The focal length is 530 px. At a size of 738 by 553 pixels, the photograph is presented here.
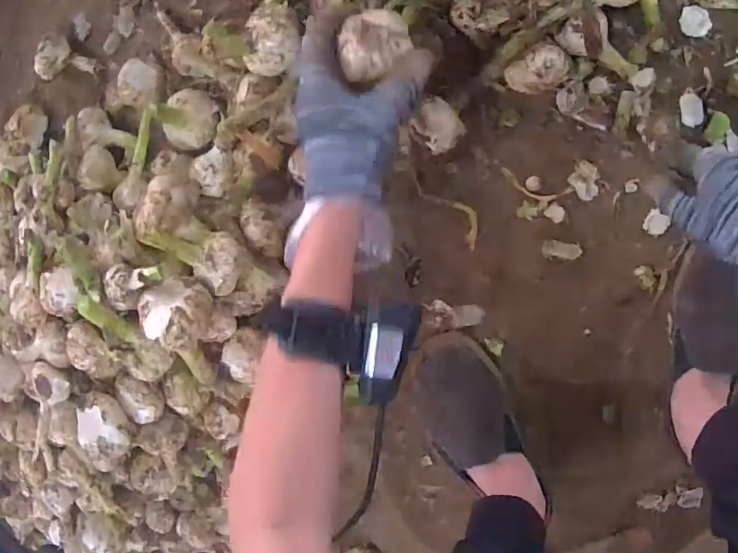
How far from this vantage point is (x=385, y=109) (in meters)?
0.33

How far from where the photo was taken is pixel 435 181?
0.49 metres

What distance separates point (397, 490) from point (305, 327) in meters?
0.39

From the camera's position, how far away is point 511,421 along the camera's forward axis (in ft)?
1.71

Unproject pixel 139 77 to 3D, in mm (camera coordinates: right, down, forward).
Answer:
(-248, -193, 479)

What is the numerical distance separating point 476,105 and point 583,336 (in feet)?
0.83

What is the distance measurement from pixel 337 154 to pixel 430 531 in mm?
493

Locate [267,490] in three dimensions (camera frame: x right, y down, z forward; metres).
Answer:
(-0.067, 0.128, 0.298)

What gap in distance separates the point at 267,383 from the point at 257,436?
0.111ft

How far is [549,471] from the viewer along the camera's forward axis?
21.65 inches

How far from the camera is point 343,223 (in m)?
0.34

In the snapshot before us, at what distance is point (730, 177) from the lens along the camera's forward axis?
28.3 centimetres

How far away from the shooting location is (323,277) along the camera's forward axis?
1.129ft

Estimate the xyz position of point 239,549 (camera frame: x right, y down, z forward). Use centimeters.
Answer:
(-8.9, 16.8, 29.1)

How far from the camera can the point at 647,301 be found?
18.55 inches

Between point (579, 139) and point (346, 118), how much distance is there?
0.769ft

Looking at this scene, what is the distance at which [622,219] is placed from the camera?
45.3 centimetres
